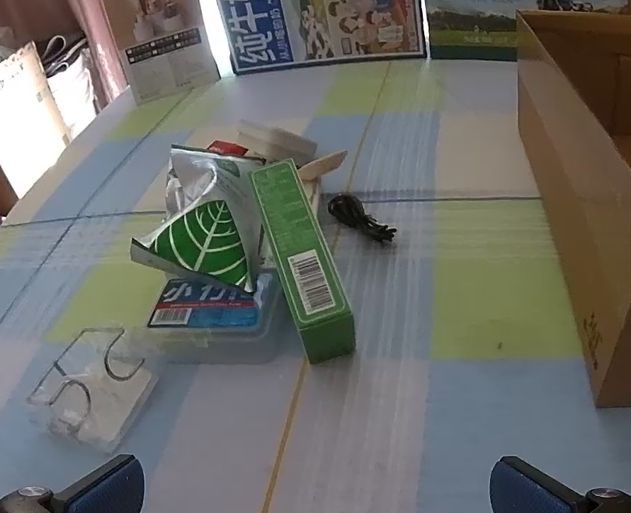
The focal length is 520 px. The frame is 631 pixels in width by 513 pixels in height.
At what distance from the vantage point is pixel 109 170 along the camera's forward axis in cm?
59.8

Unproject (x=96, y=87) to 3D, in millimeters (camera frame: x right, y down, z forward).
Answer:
(-751, -609, 1679)

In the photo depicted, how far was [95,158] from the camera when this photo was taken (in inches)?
25.05

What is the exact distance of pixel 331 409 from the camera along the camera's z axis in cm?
29.0

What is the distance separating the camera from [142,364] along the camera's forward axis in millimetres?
342

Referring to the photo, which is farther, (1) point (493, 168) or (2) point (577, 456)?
(1) point (493, 168)

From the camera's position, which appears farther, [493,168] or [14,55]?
[14,55]

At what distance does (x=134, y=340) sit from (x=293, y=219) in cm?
12.8

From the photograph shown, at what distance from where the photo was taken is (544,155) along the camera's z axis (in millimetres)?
378

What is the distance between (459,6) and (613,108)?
0.883 ft

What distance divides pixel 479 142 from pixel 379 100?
15.3 centimetres

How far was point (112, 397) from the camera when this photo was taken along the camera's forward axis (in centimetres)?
31.1

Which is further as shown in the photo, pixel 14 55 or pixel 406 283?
pixel 14 55

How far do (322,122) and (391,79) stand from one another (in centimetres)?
13.7

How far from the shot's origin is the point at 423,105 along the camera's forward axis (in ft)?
1.91

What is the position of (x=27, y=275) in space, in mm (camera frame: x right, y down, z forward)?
(-279, 10, 464)

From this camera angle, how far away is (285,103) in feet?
2.13

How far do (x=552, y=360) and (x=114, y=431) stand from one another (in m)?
0.27

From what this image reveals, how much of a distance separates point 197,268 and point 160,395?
84 millimetres

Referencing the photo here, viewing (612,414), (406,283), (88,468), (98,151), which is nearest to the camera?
(612,414)

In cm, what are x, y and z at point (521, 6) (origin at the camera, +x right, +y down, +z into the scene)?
(26.3, -33.4, 60.2)

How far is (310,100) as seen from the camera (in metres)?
0.64

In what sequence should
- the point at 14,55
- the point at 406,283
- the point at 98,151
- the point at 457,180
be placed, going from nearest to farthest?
the point at 406,283 → the point at 457,180 → the point at 98,151 → the point at 14,55
